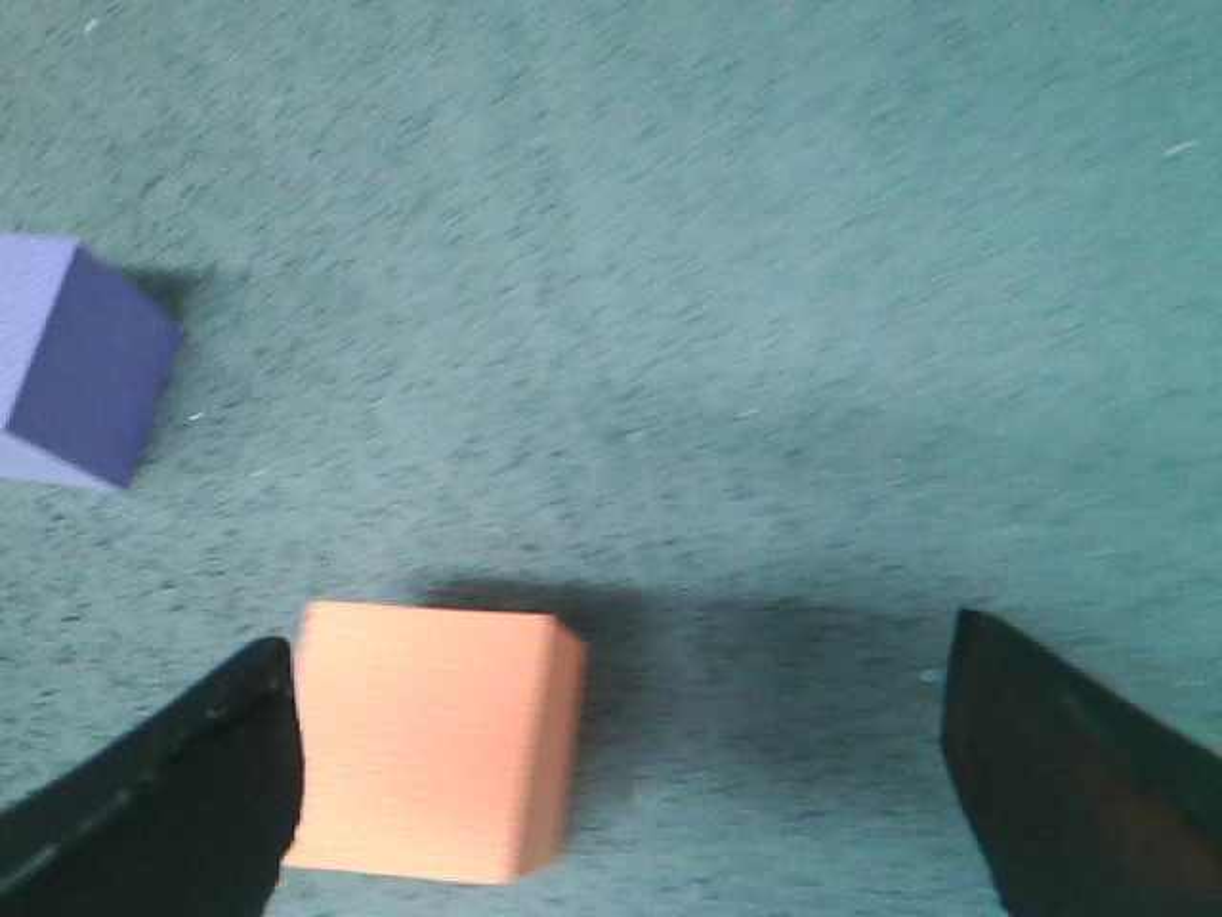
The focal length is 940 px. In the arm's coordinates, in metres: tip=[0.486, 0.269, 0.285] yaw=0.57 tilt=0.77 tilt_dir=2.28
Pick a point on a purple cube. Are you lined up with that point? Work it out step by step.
Purple cube: at (86, 344)
Where the gripper would land if it went straight down: (703, 774)
Gap right in the picture ≈ -0.174 m
Gap up in the picture ≈ 0.121 m
Picture right, in the arm's axes = (cos(yaw), sin(yaw)) = (cos(0.57), sin(0.57)) = (0.842, 0.540)
Picture up, in the arm's axes = (-sin(yaw), cos(yaw)) = (-0.540, 0.842)
Move = gap right × picture right + gap up × picture up = -0.174 × (0.842, 0.540) + 0.121 × (-0.540, 0.842) = (-0.212, 0.008) m
Goal = tip + move = (0.486, 0.269) + (-0.212, 0.008) = (0.274, 0.277) m
Distance to move = √((-0.212)² + 0.008²) = 0.212 m
Lined up (within 0.02 m)? 0.212 ≥ 0.02, so no
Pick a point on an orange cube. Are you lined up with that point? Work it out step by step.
Orange cube: at (440, 715)
Where the gripper would land if it went straight down: (703, 774)
Gap right in the picture ≈ -0.057 m
Gap up in the picture ≈ 0.011 m
Picture right, in the arm's axes = (cos(yaw), sin(yaw)) = (cos(0.57), sin(0.57)) = (0.842, 0.540)
Picture up, in the arm's axes = (-sin(yaw), cos(yaw)) = (-0.540, 0.842)
Move = gap right × picture right + gap up × picture up = -0.057 × (0.842, 0.540) + 0.011 × (-0.540, 0.842) = (-0.054, -0.022) m
Goal = tip + move = (0.486, 0.269) + (-0.054, -0.022) = (0.432, 0.247) m
Distance to move = √((-0.054)² + (-0.022)²) = 0.058 m
Lined up (within 0.02 m)? 0.058 ≥ 0.02, so no
